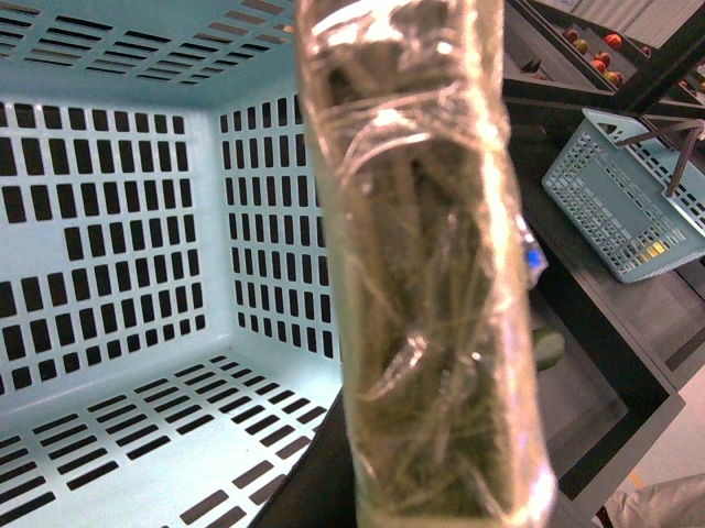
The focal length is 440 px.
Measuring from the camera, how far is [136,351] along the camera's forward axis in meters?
0.312

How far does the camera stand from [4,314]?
25.2 centimetres

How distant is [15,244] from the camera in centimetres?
25.0

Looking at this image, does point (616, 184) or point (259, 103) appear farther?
point (616, 184)

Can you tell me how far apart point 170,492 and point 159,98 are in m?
0.235

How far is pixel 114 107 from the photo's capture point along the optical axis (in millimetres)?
272

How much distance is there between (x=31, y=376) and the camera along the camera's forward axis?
0.876ft

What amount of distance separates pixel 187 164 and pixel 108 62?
0.307 ft

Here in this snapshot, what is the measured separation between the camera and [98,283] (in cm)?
28.5

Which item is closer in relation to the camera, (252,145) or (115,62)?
(115,62)

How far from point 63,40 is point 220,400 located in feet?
0.706

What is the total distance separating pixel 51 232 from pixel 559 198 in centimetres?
97.2

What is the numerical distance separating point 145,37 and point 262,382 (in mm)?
216

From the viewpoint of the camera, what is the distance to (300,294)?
29.8 cm

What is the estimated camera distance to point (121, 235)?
29.1cm

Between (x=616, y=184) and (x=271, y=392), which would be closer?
(x=271, y=392)

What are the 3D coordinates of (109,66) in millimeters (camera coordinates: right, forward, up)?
(-132, 237, 111)

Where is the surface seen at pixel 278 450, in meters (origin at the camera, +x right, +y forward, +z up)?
(-0.041, 0.243, -0.100)

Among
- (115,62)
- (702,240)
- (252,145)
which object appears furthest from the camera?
(702,240)

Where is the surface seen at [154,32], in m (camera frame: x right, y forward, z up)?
(-0.093, 0.205, 0.112)

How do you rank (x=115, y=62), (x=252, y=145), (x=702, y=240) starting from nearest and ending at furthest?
(x=115, y=62) → (x=252, y=145) → (x=702, y=240)

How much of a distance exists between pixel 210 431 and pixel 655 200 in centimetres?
89.9

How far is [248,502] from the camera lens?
8.29 inches
